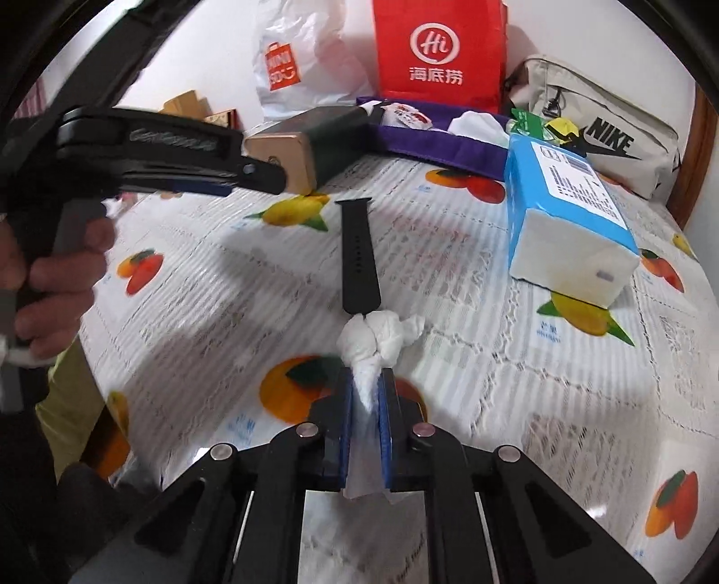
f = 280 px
Figure out the depth difference between the spot at 427,84 and the closer spot at 517,241
(Unit: centimeters) Round it. Digits only.
22
Figure out the depth difference between the spot at 259,164 and the closer spot at 239,455
(Unit: centimeters) Round it. Digits only.
7
Figure out the depth difference between the spot at 402,114 and the closer spot at 398,293
(Unit: centimeters) Round it. Digits only.
14
